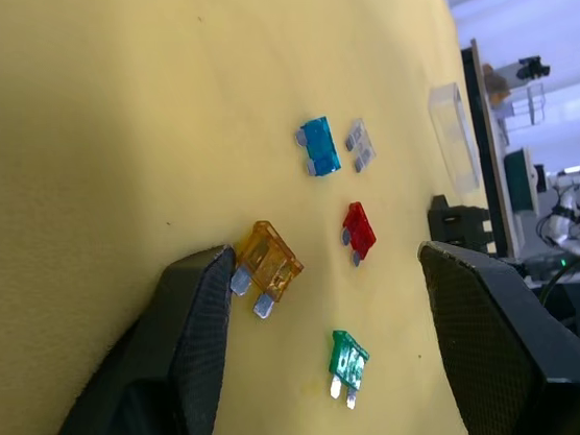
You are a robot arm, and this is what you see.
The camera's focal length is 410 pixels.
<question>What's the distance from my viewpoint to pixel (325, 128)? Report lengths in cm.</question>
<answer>I'd estimate 14.4 cm.</answer>
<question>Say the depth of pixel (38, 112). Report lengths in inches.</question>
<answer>It's roughly 2.7 in from the lens.</answer>
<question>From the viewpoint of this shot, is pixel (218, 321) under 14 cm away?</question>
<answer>Yes</answer>
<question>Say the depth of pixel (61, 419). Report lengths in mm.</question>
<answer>Looks like 63 mm.</answer>
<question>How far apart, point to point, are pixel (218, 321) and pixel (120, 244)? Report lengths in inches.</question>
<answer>About 0.9 in, straight-line.</answer>
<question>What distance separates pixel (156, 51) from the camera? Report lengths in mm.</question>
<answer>It's roughly 91 mm from the lens.</answer>
